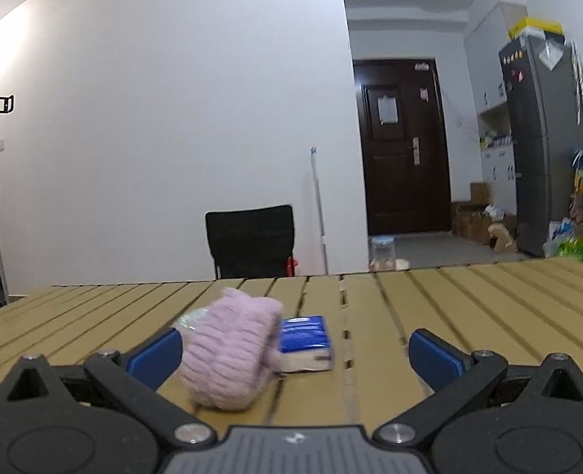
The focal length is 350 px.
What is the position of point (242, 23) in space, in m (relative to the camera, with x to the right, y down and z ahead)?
(-0.279, -1.208, 1.689)

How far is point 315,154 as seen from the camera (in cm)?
174.8

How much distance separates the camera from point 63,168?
196.2 centimetres

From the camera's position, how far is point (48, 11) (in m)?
1.836

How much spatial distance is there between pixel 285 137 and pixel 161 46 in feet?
3.239

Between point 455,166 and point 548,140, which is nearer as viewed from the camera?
point 548,140

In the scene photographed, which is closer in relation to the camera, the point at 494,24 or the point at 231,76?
the point at 231,76

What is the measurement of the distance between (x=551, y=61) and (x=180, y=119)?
2.710m

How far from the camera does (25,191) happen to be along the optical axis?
2.043 meters

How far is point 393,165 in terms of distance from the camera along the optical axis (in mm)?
3882

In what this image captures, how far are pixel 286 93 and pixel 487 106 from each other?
2.786m

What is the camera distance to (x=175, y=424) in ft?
0.190

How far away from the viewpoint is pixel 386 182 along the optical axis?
3.916m

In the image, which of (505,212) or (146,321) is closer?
(146,321)

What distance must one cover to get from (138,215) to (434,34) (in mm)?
3958

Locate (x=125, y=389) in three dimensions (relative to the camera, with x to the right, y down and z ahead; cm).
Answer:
(-3.9, 3.5, 6.9)

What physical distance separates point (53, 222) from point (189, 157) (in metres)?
1.162

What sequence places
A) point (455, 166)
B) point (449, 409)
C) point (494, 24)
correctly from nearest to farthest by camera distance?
point (449, 409), point (494, 24), point (455, 166)

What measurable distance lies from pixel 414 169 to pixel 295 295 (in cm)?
373.4

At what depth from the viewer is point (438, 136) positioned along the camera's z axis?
375.1cm

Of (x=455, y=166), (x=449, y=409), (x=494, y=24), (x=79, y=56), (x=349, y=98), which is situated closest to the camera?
(x=449, y=409)

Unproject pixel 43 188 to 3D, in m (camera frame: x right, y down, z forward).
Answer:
(-1.771, -0.364, 2.009)

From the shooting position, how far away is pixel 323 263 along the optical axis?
181.5 cm
